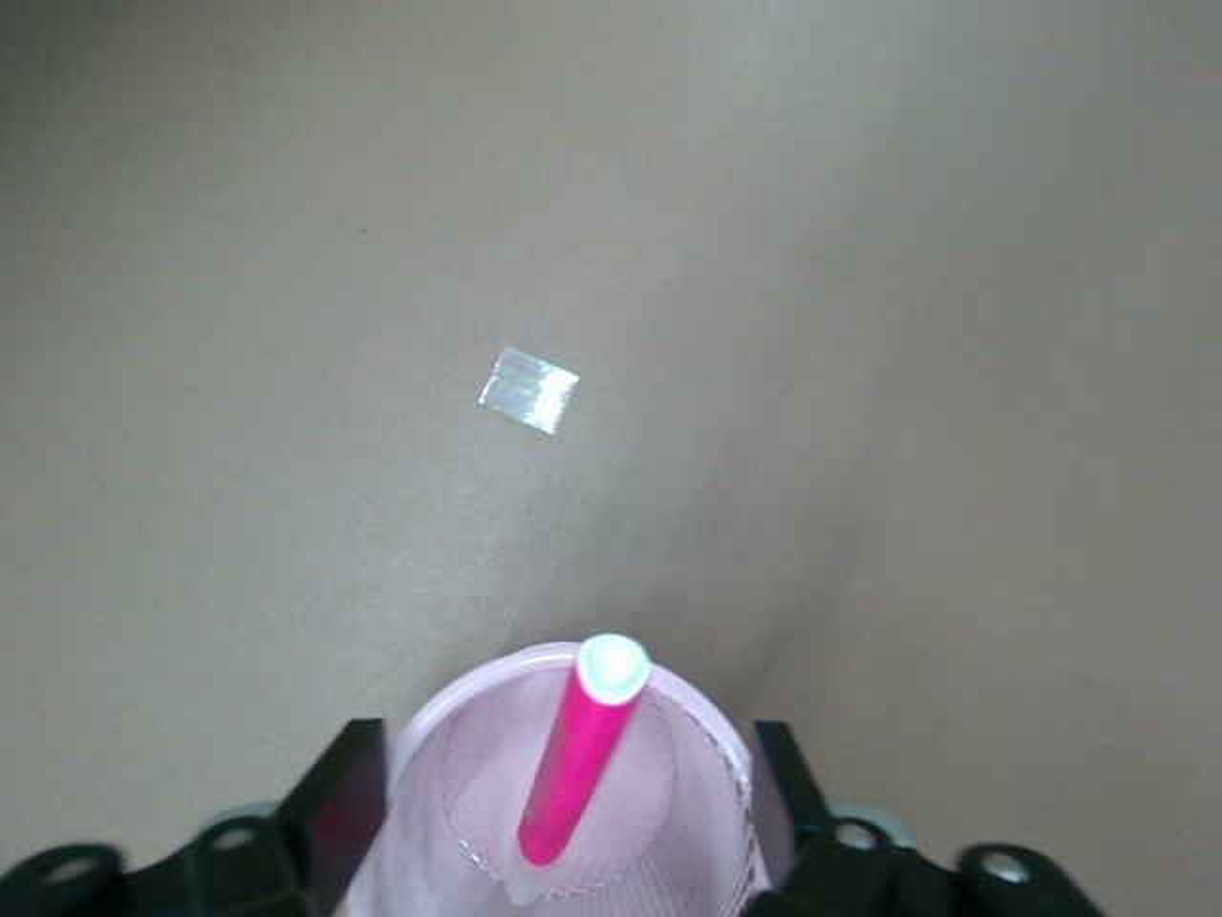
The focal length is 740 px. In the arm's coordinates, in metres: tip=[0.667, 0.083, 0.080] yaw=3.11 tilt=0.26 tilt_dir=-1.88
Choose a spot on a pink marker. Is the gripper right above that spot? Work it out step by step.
Pink marker: at (571, 763)
Spot straight below the gripper: (570, 746)
Offset right in the picture ≈ 0.000 m
Offset up in the picture ≈ 0.001 m
Picture right, in the arm's axes = (cos(yaw), sin(yaw)) = (cos(3.11), sin(3.11)) = (-1.000, 0.032)
Picture up, in the arm's axes = (-sin(yaw), cos(yaw)) = (-0.032, -1.000)
Move = offset right × picture right + offset up × picture up = 0.000 × (-1.000, 0.032) + 0.001 × (-0.032, -1.000) = (0.000, -0.001) m
New position = tip + move = (0.667, 0.083) + (0.000, -0.001) = (0.667, 0.082) m
Distance to move = √(0.000² + (-0.001)²) = 0.001 m
Lined up (within 0.02 m)? 0.001 < 0.02, so yes
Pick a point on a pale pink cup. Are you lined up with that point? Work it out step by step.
Pale pink cup: at (443, 774)
Spot straight below the gripper: (570, 746)
Offset right in the picture ≈ -0.036 m
Offset up in the picture ≈ -0.016 m
Picture right, in the arm's axes = (cos(yaw), sin(yaw)) = (cos(3.11), sin(3.11)) = (-1.000, 0.032)
Picture up, in the arm's axes = (-sin(yaw), cos(yaw)) = (-0.032, -1.000)
Move = offset right × picture right + offset up × picture up = -0.036 × (-1.000, 0.032) + (-0.016) × (-0.032, -1.000) = (0.037, 0.015) m
New position = tip + move = (0.667, 0.083) + (0.037, 0.015) = (0.704, 0.098) m
Distance to move = √(0.037² + 0.015²) = 0.040 m
Lined up (within 0.02 m)? 0.040 ≥ 0.02, so no
